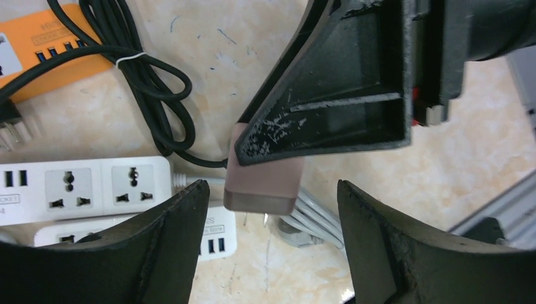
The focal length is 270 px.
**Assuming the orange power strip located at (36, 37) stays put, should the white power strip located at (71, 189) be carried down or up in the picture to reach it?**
up

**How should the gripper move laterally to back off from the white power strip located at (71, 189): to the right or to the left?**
right

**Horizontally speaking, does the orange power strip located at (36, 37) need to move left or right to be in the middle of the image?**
right

